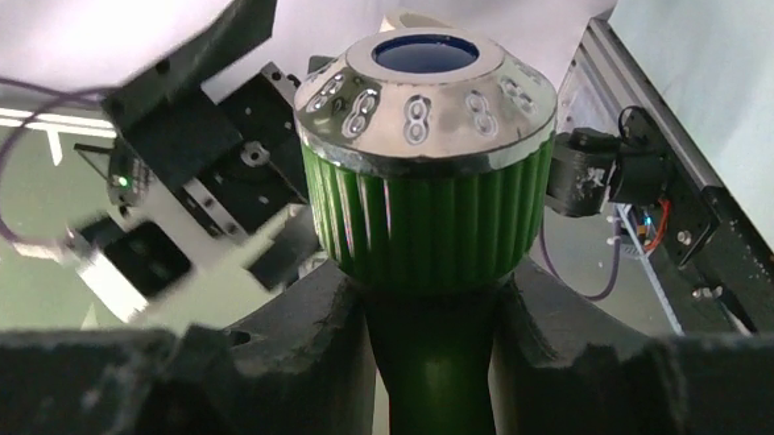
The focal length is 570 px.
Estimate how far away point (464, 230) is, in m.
0.073
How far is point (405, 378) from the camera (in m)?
0.090
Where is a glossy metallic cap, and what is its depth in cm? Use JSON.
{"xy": [426, 104], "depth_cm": 7.1}
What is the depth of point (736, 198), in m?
0.523
